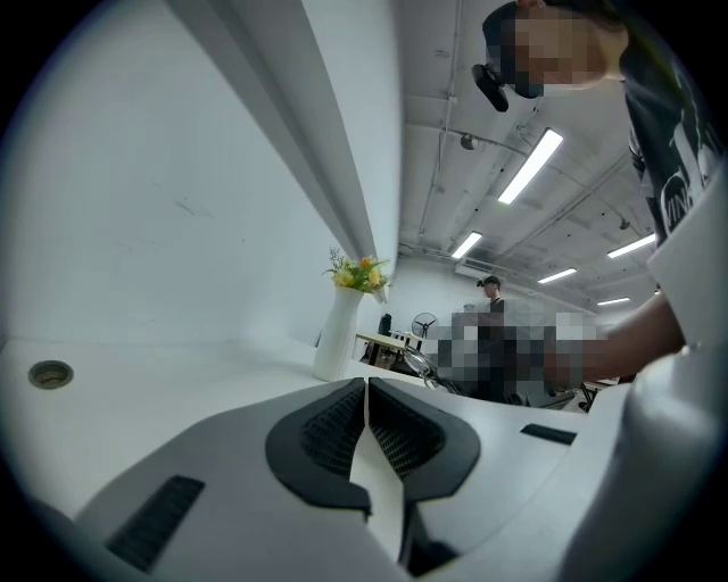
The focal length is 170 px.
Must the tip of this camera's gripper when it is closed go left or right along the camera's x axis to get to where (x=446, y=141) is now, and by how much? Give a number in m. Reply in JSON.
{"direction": "right", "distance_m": 1.134}

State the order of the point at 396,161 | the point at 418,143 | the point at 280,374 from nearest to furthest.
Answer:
the point at 280,374 < the point at 396,161 < the point at 418,143

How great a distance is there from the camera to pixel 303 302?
0.807m

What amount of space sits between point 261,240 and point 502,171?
336.8 centimetres

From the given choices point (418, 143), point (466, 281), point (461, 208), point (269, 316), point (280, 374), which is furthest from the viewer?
point (466, 281)

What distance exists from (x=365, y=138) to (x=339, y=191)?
0.966 feet

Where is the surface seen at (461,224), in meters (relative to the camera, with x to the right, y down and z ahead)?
(2.240, -1.540, 3.577)

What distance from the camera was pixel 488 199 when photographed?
103.34 inches

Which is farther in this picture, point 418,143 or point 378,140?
point 418,143

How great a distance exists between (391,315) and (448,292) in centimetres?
190.2

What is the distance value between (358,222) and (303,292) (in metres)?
0.605

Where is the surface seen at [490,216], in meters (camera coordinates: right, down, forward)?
(2.672, -1.573, 3.025)

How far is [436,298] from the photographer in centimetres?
498.3

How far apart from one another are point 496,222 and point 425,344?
3.588m

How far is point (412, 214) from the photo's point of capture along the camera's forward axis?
3.560 meters

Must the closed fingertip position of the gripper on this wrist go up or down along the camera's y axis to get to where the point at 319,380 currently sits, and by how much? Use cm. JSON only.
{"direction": "down", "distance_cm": 17.3}

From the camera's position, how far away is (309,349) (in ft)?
2.077

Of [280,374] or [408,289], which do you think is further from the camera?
[408,289]

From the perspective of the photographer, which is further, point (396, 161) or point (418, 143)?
point (418, 143)

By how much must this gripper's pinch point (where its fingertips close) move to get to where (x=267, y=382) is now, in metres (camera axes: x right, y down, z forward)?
(-0.210, 0.139, 0.192)

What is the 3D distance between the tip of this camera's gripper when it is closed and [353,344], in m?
0.339

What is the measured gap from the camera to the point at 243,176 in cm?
34.8

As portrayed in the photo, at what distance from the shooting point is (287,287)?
65.7 centimetres

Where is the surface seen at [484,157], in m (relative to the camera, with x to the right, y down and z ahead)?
(1.740, -1.956, 1.845)

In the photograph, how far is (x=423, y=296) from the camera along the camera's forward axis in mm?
5022

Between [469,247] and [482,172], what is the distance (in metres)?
1.745

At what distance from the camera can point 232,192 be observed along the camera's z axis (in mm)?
333
